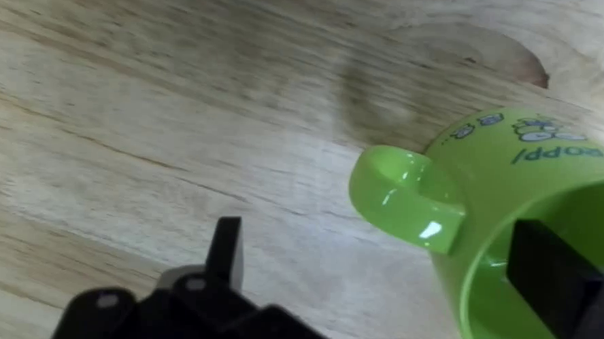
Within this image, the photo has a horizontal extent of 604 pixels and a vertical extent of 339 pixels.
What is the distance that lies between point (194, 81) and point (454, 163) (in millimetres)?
123

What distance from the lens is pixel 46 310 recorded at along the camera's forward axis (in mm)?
281

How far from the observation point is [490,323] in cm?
19.8

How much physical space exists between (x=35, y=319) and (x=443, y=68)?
0.858 feet

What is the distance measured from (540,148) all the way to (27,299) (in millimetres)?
273

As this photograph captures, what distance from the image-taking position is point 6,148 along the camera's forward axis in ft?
0.817

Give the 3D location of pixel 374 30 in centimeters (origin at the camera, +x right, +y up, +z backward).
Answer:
(3.2, 6.2, -22.5)

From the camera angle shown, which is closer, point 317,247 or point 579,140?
point 579,140

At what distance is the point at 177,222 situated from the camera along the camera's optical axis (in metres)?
0.259

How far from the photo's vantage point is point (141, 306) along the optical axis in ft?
0.372

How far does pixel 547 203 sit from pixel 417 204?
0.106 meters

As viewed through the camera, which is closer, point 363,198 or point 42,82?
point 363,198

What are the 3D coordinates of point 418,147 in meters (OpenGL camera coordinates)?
(0.056, 0.011, -0.241)

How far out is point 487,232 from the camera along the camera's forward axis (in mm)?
154

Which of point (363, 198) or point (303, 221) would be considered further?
point (303, 221)

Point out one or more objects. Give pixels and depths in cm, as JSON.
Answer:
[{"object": "brown knot", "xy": [532, 70], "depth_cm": 22.8}]

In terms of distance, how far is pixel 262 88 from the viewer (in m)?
0.235

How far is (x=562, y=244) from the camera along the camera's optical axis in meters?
0.138
